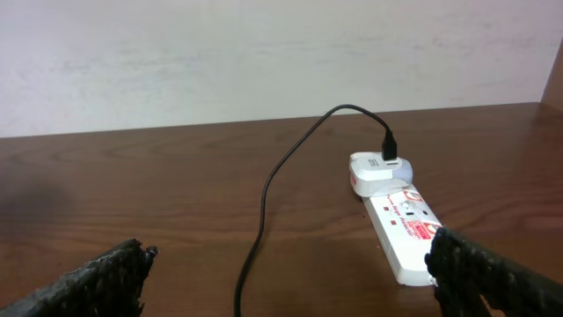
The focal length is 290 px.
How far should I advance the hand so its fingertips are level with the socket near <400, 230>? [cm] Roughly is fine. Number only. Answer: 17
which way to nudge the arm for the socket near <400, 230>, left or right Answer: right
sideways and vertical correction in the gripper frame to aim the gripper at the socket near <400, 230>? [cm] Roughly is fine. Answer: right: 13 / down: 12
